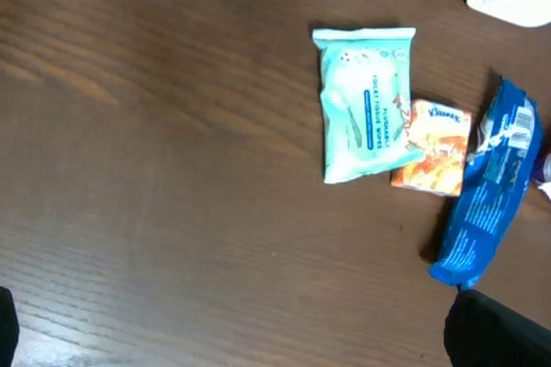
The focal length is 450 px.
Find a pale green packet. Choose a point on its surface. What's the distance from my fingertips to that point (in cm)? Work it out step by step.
Where the fingertips would meet: pixel (225, 313), depth ~ 9.5 cm
Pale green packet: pixel (366, 54), depth ~ 37.2 cm
Ahead = object depth - fingertip depth = 37.2 - 9.5 = 27.7 cm
Right of the fingertips ~ 11.4 cm
Down from the fingertips ~ -11.5 cm
Straight-line distance = sqrt(ahead**2 + right**2 + down**2) = sqrt(27.7**2 + 11.4**2 + (-11.5)**2) = 32.1 cm
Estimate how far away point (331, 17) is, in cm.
39.7
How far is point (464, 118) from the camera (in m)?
0.381
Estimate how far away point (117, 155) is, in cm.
34.7
